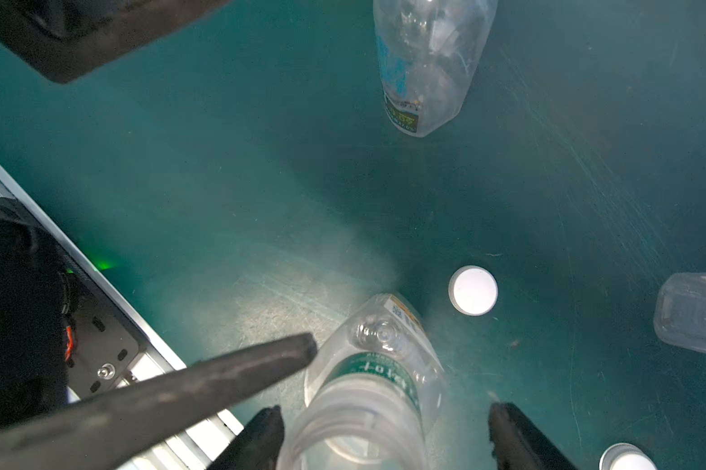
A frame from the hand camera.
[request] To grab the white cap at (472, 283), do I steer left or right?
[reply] Right.
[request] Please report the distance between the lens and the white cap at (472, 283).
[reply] Around 26.6 cm.
